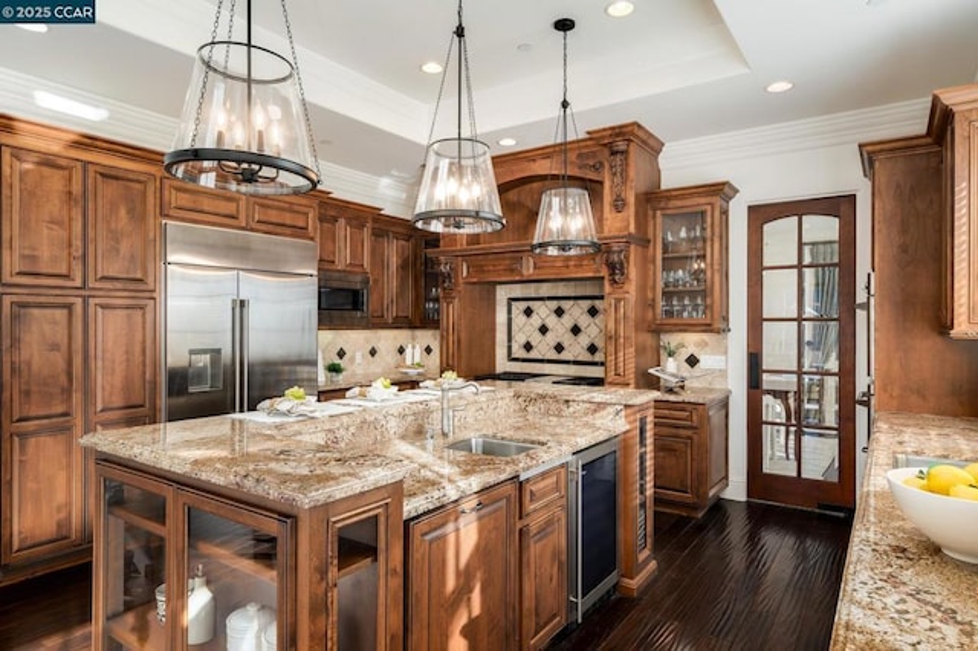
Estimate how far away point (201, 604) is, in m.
1.715
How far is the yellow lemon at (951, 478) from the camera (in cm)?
129.2
